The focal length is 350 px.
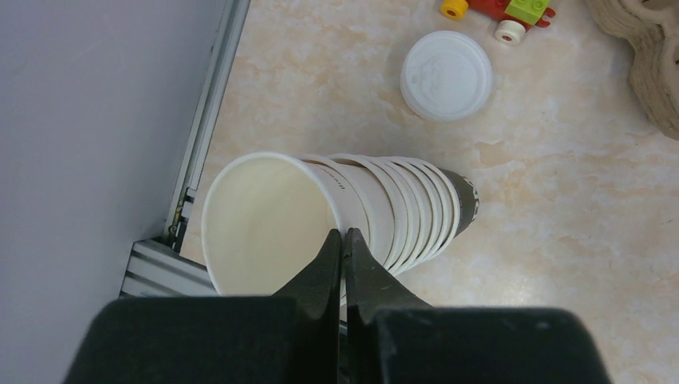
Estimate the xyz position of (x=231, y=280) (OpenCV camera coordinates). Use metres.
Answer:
(-0.059, 0.045, 0.178)

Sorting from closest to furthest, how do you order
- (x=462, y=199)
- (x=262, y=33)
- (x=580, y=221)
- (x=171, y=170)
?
(x=462, y=199) < (x=580, y=221) < (x=262, y=33) < (x=171, y=170)

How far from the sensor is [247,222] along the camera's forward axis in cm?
18.9

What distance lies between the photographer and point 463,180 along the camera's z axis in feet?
1.156

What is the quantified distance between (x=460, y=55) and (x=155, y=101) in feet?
1.142

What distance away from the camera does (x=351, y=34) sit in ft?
1.307

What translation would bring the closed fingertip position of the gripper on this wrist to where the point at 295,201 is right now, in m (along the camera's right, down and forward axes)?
(-0.029, -0.014, 0.051)

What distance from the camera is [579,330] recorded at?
3.2 centimetres

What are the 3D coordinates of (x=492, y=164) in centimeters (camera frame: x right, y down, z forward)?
(16.3, -3.1, 38.2)

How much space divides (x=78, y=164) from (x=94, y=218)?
7.2 cm

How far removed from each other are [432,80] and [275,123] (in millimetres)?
188

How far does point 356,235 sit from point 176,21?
39.1cm

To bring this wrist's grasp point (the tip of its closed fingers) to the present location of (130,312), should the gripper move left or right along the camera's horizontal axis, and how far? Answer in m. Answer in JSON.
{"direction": "left", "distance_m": 0.021}

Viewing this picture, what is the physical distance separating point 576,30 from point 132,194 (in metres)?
0.537

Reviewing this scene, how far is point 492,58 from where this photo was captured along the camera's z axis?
1.234ft

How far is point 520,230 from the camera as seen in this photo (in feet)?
1.250

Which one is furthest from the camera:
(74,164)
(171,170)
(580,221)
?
(171,170)

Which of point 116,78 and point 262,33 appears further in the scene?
point 262,33

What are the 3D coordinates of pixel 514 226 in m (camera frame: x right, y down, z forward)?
(0.188, 0.038, 0.382)

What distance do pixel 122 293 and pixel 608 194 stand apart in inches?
23.95

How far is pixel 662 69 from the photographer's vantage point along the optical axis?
0.929 ft

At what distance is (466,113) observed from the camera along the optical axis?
1.178 feet

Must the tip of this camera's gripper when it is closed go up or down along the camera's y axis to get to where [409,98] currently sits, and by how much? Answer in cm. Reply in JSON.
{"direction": "up", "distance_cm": 11.7}

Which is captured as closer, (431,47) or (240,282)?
(240,282)

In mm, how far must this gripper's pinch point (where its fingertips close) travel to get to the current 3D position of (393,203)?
55

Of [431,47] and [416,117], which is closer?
[431,47]

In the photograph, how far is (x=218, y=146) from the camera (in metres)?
0.433
